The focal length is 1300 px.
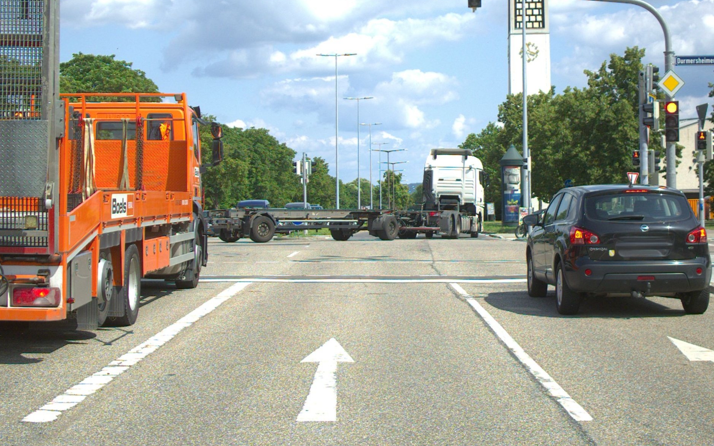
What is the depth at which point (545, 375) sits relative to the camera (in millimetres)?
10685

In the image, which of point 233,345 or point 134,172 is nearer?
point 233,345

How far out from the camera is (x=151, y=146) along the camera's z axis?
1954cm

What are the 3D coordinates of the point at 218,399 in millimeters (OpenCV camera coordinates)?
(-1010, 1284, 9480)

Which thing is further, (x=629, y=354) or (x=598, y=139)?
(x=598, y=139)

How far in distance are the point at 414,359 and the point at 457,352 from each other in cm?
82

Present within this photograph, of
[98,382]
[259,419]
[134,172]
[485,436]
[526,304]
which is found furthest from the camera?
[134,172]

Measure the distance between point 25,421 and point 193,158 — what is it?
1106cm

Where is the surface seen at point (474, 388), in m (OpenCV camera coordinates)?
(0.90, 1.26, 9.98)

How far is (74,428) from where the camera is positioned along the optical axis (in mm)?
8376

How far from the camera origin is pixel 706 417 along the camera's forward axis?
8839mm

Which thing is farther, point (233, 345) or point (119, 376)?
point (233, 345)

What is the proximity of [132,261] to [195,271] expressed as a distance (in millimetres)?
5041

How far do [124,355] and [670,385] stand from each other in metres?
5.00

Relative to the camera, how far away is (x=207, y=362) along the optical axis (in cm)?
1163

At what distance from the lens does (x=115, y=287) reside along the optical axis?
13.1 meters

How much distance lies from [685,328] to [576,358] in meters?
2.91

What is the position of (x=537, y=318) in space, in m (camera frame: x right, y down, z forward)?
(2.16, 1.13, 15.53)

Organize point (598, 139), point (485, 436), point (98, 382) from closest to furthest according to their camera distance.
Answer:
point (485, 436) → point (98, 382) → point (598, 139)

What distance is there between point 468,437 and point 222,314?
28.6ft

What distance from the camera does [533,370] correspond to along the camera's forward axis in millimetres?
11013

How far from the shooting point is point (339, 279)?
22087 millimetres

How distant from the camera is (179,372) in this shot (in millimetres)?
10985
